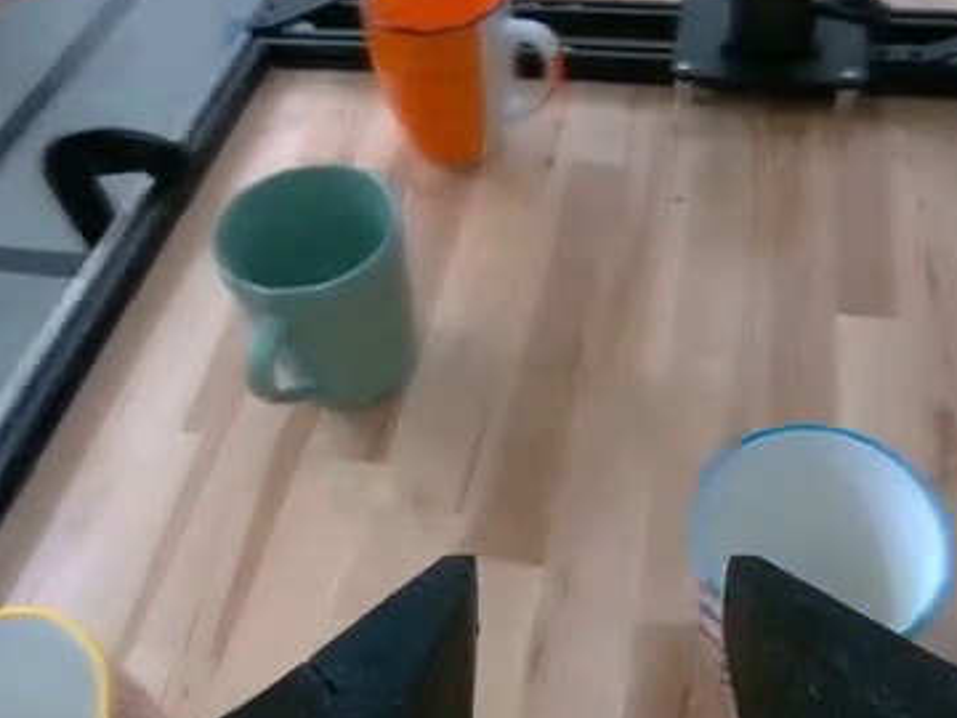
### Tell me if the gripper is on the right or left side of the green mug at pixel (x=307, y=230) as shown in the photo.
Right.

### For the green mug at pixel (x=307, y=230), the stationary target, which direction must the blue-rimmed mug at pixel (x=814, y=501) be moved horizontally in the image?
Left.

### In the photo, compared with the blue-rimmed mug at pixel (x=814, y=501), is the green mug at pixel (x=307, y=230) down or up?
Up.

